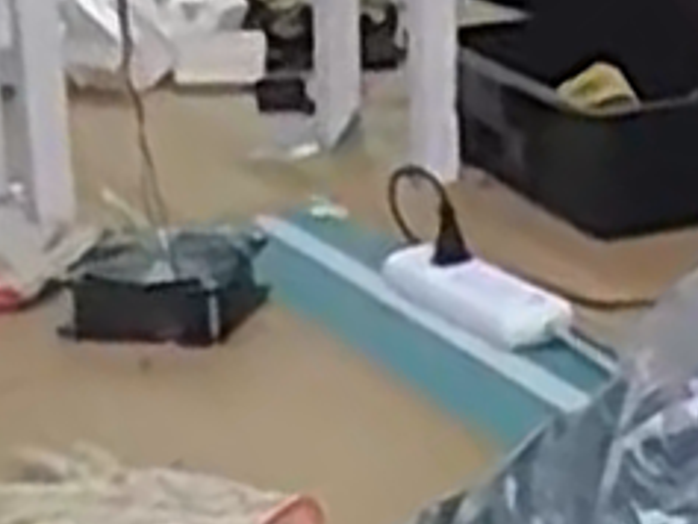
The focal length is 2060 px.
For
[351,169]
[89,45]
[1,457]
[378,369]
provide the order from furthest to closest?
[89,45] → [351,169] → [378,369] → [1,457]

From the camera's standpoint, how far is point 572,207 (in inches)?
62.30

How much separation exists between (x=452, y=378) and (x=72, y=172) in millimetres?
696

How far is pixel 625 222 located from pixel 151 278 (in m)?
0.403

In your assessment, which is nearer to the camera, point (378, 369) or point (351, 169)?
point (378, 369)

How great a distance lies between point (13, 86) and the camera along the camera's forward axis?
188.5cm

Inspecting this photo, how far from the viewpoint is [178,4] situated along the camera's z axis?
2129 millimetres

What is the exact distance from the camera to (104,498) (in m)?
1.079

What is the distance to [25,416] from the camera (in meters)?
1.280

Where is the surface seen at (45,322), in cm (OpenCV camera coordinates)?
(-20.5, 4.1, 139.8)

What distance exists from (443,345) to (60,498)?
0.343 meters

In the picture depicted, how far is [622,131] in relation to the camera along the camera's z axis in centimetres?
159.0

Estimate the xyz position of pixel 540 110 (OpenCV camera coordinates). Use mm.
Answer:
(150, -119, 1607)

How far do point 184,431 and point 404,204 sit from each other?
28.9 cm

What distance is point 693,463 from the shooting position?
850 millimetres

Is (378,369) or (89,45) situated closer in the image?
(378,369)

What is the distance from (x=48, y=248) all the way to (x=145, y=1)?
0.701 metres

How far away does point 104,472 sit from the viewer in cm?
110.7

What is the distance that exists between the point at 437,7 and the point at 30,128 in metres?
0.426

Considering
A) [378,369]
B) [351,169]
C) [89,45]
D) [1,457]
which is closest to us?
[1,457]

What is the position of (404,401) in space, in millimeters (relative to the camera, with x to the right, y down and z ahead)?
(34, 86, 1262)

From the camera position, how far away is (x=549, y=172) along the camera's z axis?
1.609 meters

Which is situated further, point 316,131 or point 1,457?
point 316,131
